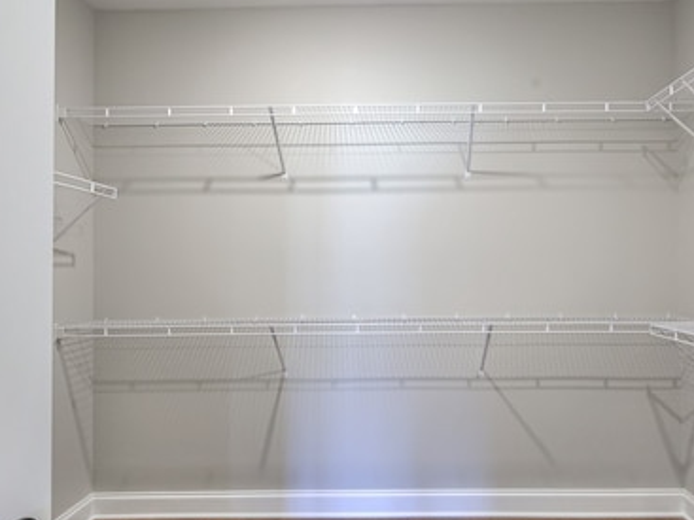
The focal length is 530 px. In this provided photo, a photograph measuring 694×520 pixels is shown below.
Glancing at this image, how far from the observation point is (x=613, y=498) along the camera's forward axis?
231cm

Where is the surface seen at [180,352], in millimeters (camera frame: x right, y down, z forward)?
(-748, 422, 2518)

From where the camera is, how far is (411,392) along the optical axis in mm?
2421

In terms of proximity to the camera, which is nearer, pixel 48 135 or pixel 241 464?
pixel 48 135

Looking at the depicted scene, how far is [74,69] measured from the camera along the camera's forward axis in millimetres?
2398

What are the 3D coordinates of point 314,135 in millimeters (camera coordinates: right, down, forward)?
(-136, -570, 2436)

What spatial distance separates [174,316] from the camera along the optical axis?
2.53 metres

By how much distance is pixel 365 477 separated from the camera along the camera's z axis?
2.43 meters

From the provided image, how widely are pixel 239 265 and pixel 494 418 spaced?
136cm

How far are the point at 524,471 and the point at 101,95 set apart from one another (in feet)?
8.49

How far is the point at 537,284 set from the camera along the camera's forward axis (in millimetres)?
2362

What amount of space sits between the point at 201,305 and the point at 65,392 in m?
0.64

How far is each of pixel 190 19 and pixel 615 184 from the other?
2.10 meters

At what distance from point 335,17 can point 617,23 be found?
4.22 ft

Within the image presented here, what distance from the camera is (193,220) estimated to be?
2.51 meters

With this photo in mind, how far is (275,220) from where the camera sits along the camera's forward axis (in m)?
2.46

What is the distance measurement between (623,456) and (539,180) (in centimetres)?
131

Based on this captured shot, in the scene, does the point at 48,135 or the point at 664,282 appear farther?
the point at 664,282

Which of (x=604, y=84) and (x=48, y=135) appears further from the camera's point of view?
(x=604, y=84)

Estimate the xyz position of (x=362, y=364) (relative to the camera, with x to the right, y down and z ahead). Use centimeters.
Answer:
(8, 47, 244)

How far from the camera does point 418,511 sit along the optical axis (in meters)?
2.38
